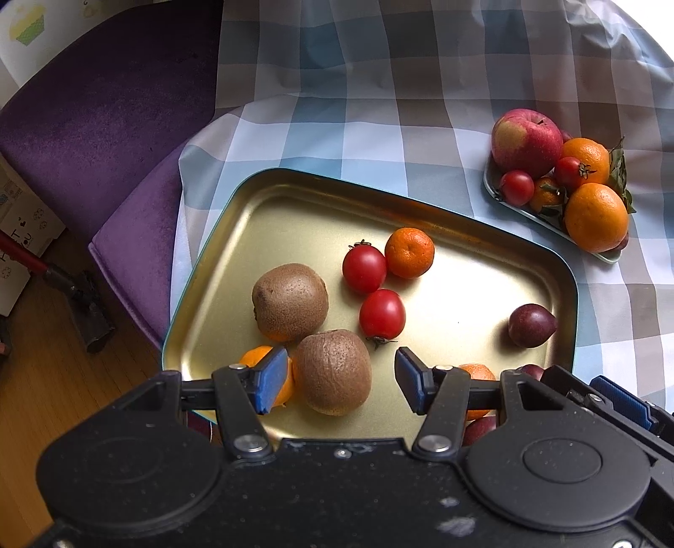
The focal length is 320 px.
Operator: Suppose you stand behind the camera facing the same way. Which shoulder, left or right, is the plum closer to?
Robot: Right
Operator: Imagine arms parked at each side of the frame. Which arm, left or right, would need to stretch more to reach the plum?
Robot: Left
